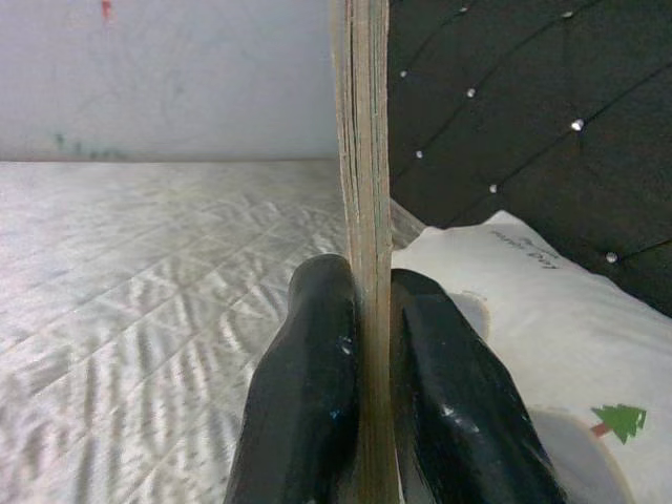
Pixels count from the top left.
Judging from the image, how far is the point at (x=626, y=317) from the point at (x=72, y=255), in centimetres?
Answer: Roughly 90.8 cm in a straight line.
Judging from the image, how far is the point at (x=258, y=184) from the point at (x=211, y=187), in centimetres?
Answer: Roughly 13.5 cm in a straight line.
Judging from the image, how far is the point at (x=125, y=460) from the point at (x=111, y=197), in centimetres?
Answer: Roughly 71.5 cm in a straight line.
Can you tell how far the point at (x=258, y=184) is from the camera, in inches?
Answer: Close to 47.7 in.
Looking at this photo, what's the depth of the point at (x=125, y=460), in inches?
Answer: About 18.3 in from the camera.
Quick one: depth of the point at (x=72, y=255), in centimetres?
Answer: Roughly 78.3 cm.
